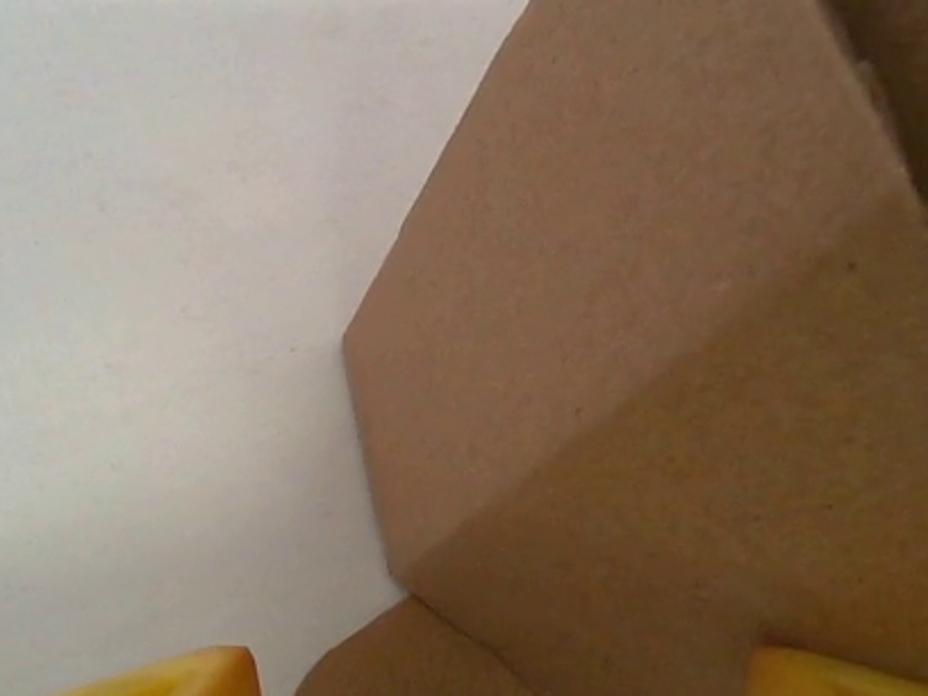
<question>From this vantage point, how far off is the cardboard @ 692,399?</question>
<answer>7.1cm</answer>
<question>Along the gripper frame's vertical axis, how far is the cardboard @ 692,399 from where the gripper points?</question>
<answer>Up by 3.8cm</answer>
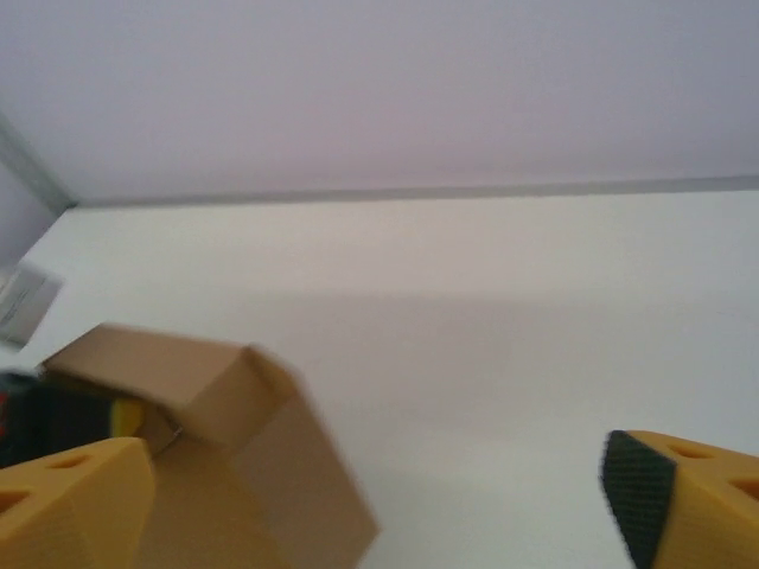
<question>From this vantage point, how far off is the box @ 256,488?</question>
<answer>19.8cm</answer>
<question>Along the gripper frame's vertical axis, how far is the box @ 256,488 from where the gripper points?</question>
<answer>Down by 9.3cm</answer>
